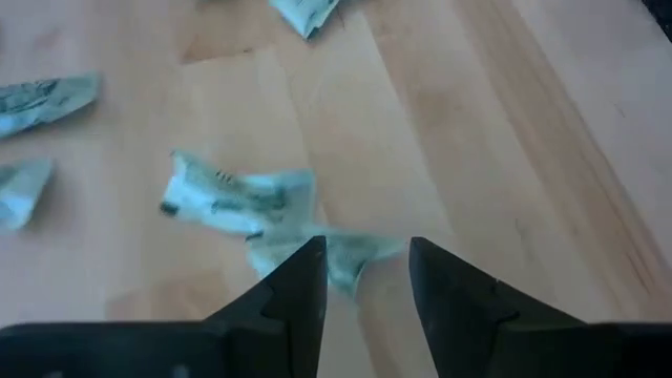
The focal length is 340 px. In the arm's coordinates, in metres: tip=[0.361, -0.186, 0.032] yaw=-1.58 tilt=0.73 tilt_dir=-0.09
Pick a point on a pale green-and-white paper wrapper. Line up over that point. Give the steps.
Pale green-and-white paper wrapper: at (24, 174)
Where the gripper would land: (363, 260)
Error right in the image ≈ -0.130 m
Error up in the image ≈ 0.032 m
Image right, in the arm's axes = (cos(yaw), sin(yaw)) = (cos(-1.58), sin(-1.58)) = (-0.009, -1.000)
Image up, in the arm's axes = (-sin(yaw), cos(yaw)) = (1.000, -0.009)
Move = error right * image right + error up * image up = -0.130 * (-0.009, -1.000) + 0.032 * (1.000, -0.009) = (0.033, 0.130) m
Target = tip + move = (0.361, -0.186) + (0.033, 0.130) = (0.394, -0.056) m
Distance to move = sqrt(0.033^2 + 0.130^2) = 0.134 m
Lined up already (within 0.02 m)? 0.134 >= 0.02, so no
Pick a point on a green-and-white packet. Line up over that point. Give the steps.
Green-and-white packet: at (36, 103)
Where the gripper would land: (363, 260)
Error right in the image ≈ -0.129 m
Error up in the image ≈ 0.059 m
Image right, in the arm's axes = (cos(yaw), sin(yaw)) = (cos(-1.58), sin(-1.58)) = (-0.009, -1.000)
Image up, in the arm's axes = (-sin(yaw), cos(yaw)) = (1.000, -0.009)
Move = error right * image right + error up * image up = -0.129 * (-0.009, -1.000) + 0.059 * (1.000, -0.009) = (0.060, 0.128) m
Target = tip + move = (0.361, -0.186) + (0.060, 0.128) = (0.421, -0.058) m
Distance to move = sqrt(0.060^2 + 0.128^2) = 0.141 m
Lined up already (within 0.02 m)? 0.141 >= 0.02, so no
